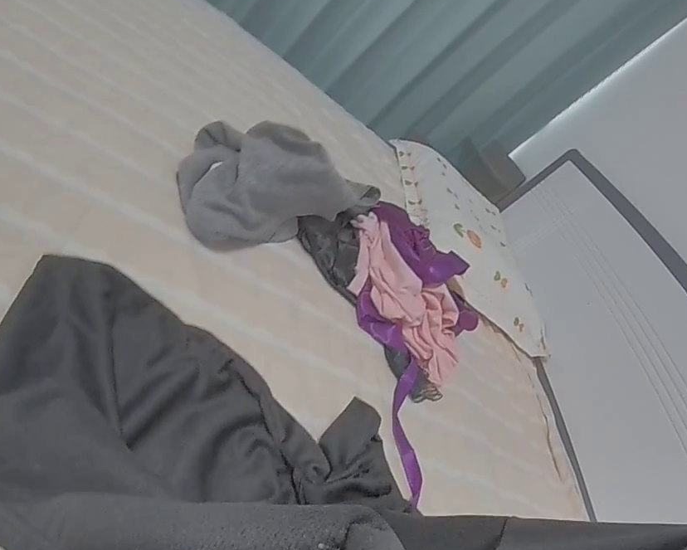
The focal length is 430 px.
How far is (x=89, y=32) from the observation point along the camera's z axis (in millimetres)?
570

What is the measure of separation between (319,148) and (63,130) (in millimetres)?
289

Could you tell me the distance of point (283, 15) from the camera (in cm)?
142.5

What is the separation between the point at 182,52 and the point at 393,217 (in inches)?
20.13

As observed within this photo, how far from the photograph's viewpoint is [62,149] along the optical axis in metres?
0.391

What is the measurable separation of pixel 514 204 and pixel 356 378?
3.873 feet

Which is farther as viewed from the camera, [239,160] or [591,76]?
[591,76]

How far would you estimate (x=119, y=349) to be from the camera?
11.76 inches

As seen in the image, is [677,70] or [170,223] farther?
[677,70]

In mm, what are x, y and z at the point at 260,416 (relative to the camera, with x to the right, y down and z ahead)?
(-71, 119, 349)

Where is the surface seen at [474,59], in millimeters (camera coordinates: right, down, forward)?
(483, -826, 1531)

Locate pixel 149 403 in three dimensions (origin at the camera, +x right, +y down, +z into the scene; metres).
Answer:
(-0.141, 0.089, 0.285)

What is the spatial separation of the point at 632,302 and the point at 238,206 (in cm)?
91.9

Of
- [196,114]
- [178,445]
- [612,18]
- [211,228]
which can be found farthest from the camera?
[612,18]

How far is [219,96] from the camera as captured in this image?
729 millimetres

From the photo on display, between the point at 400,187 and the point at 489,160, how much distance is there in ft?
2.216

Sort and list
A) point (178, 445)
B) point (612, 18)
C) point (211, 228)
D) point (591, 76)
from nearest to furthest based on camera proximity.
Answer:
point (178, 445) < point (211, 228) < point (612, 18) < point (591, 76)

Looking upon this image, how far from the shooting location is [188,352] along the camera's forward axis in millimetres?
340

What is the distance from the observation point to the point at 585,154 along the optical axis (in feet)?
4.444

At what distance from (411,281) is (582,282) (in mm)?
705

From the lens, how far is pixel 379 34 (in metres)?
1.472

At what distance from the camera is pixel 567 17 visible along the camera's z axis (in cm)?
139.5

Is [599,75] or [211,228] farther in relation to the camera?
[599,75]
